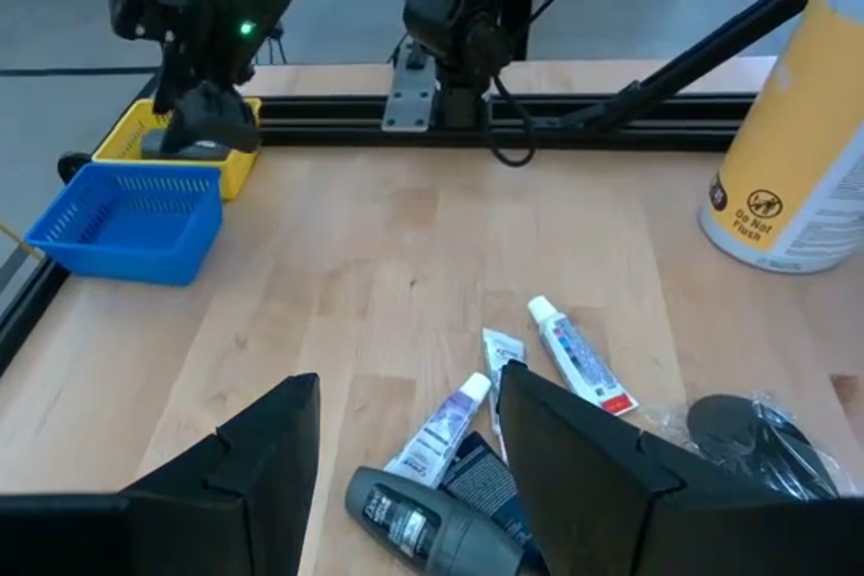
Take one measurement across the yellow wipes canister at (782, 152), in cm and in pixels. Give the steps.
Real size ≈ 16.1 cm
Edge pixels: (782, 52), (782, 271)
Size in the image = 271 - 52 = 219 px
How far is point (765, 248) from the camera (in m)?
0.396
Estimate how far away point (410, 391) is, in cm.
38.2
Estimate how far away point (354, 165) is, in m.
0.554
